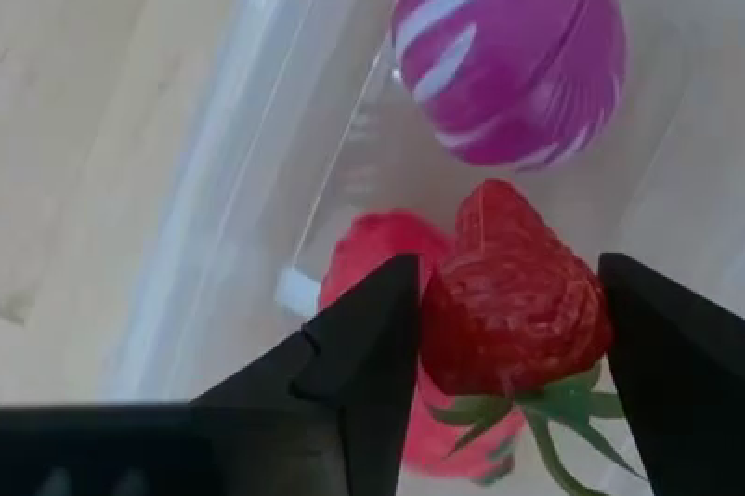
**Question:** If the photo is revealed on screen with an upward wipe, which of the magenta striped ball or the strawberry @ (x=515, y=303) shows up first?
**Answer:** the strawberry

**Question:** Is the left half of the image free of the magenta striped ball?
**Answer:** yes

